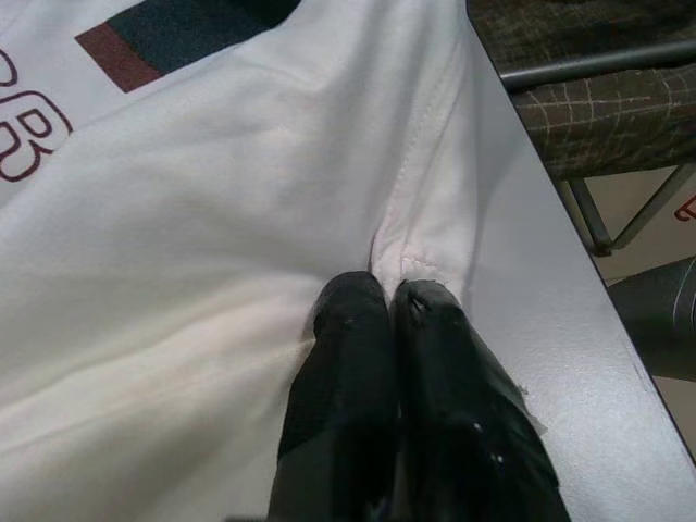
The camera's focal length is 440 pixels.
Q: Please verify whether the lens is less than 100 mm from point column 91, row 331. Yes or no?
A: Yes.
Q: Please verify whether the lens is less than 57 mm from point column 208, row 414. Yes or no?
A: No.
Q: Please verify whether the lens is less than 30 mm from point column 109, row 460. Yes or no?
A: No.
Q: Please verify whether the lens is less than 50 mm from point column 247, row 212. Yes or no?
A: No.
